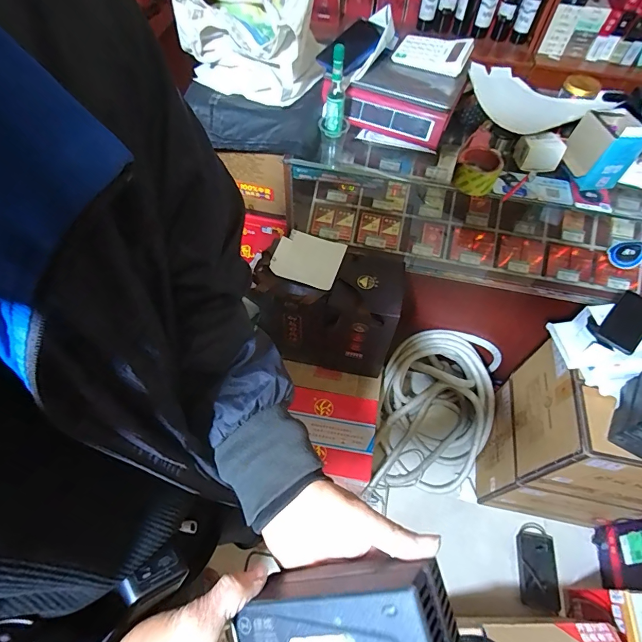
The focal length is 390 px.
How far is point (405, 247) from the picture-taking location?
107.3 centimetres

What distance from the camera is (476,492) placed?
1299 mm

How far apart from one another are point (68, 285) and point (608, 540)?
1.558 meters

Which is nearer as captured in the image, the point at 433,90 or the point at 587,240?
the point at 433,90

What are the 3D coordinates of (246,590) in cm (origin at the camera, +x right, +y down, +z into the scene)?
(-5.5, 20.0, 28.9)

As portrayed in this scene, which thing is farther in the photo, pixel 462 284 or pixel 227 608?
pixel 462 284

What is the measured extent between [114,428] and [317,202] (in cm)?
94.6

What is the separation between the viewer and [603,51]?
1.689m

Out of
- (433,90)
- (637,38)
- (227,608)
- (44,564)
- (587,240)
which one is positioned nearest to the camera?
(44,564)

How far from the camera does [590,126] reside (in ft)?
2.671

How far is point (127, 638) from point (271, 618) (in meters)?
0.097

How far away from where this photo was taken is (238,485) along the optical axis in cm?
34.6

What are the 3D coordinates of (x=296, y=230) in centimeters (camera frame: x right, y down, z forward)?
(-6.5, -24.3, 105.6)

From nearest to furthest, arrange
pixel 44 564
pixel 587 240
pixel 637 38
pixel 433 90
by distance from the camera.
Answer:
pixel 44 564, pixel 433 90, pixel 587 240, pixel 637 38

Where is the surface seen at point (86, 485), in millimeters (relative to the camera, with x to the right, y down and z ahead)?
(-145, 102, 242)

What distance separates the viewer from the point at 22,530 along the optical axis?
213 mm

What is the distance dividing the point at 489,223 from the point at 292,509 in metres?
0.977

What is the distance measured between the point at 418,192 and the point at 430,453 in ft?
2.896

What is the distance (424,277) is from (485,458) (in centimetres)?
65.6

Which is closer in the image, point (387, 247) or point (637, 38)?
point (387, 247)

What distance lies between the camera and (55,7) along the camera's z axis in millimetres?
172

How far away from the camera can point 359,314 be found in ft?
3.204

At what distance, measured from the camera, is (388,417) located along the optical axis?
1.373 meters
